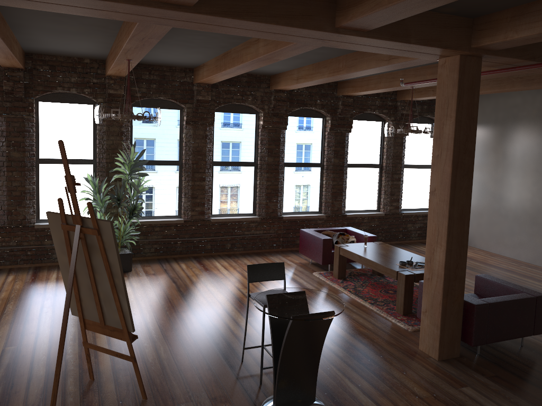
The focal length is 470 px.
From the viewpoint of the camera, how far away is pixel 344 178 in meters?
9.77

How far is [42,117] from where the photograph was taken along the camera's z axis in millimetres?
7626

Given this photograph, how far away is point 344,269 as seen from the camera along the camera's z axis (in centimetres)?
748

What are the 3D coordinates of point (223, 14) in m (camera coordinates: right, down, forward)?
(-0.35, -1.23, 3.46)

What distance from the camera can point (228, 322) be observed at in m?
5.59

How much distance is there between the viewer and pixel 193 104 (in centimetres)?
829

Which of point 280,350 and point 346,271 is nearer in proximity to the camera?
point 280,350

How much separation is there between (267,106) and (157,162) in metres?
2.27

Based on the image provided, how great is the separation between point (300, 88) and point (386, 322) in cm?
493

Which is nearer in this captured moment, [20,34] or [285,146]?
[20,34]

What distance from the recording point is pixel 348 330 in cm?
549

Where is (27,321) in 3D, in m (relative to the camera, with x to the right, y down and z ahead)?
(-2.81, 1.62, 5.42)

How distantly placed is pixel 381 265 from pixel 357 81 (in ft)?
12.6

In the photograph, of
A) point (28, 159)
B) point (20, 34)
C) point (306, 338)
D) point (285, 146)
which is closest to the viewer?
point (306, 338)

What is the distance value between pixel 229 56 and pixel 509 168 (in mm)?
6357

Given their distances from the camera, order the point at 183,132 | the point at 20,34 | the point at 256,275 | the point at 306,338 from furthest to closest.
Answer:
the point at 183,132, the point at 20,34, the point at 256,275, the point at 306,338

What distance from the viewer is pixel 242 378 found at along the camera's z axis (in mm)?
4311

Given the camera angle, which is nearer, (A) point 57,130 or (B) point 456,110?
(B) point 456,110

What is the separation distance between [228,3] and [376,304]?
4.51m

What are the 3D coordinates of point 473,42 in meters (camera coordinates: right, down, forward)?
(1.88, -1.30, 4.36)

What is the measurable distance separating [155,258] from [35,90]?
340cm

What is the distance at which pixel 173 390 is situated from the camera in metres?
4.05

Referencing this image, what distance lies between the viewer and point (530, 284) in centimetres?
762
